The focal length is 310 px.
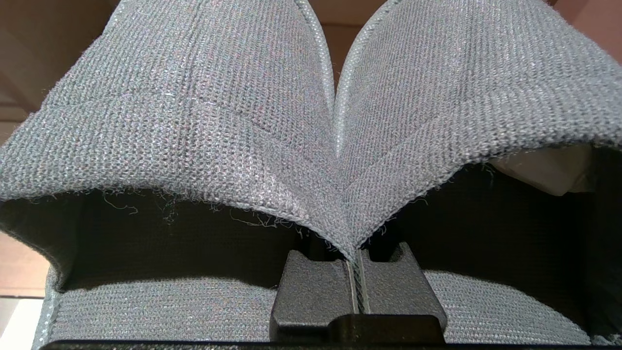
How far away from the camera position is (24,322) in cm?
39.2
